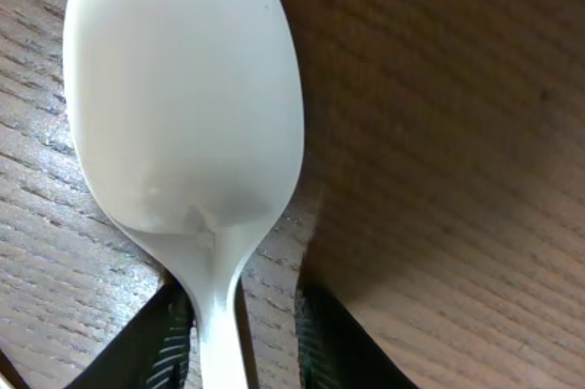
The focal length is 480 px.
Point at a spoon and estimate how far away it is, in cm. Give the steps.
Pixel: (183, 92)
Edges: (78, 152), (303, 124)
Size in the image = √((303 - 78)² + (152 - 124)²) = 227 px
Physical size ≈ 3.8 cm
Depth = focal length × physical size / size in the image = 480 × 3.8 / 227 = 8.0 cm
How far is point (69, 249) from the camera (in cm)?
9.1
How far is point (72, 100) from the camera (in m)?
0.077
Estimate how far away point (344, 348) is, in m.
0.066
